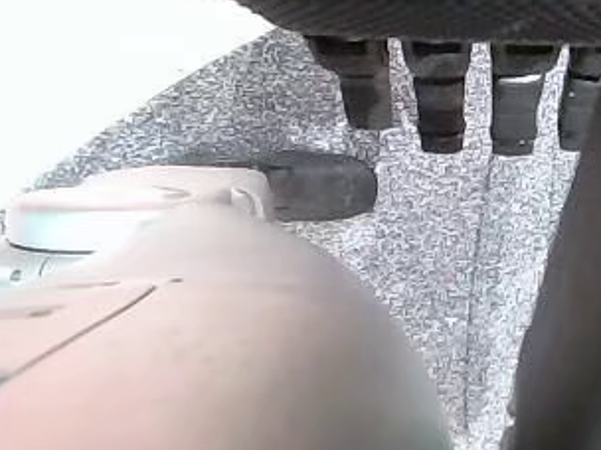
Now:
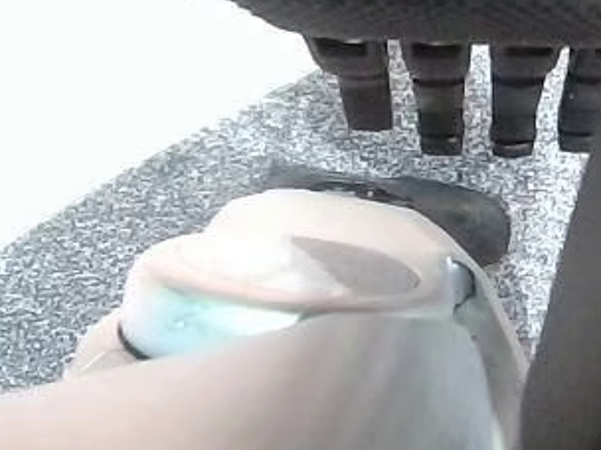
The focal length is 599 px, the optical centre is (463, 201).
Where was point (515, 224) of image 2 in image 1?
[385, 180]
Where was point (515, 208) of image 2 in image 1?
[384, 167]
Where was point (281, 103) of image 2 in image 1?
[170, 102]
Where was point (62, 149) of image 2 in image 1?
out of view
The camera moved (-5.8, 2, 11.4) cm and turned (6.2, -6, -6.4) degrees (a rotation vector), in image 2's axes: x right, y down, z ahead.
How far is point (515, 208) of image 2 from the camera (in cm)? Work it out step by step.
In image 1: (384, 167)
Lens distortion: small
Corrected for the turn = (384, 167) rotated by (-6.2, 6, 6.4) degrees = (448, 227)
Parallax in x = 448 - 515 = -67 px
Pixels from centre = 448 - 463 = -15 px
Depth = (focal length · move right - pixels from centre · move ahead) / parallax = (599 · (-5.8) - (-15) · 11.4) / (-67) = (-3474.2 - (-171)) / (-67) = -3303.2 / (-67) = 49.3 cm
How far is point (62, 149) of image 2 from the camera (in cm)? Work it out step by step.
In image 1: out of view, so can't triangulate
Depth by eye ≈ 44.1 cm
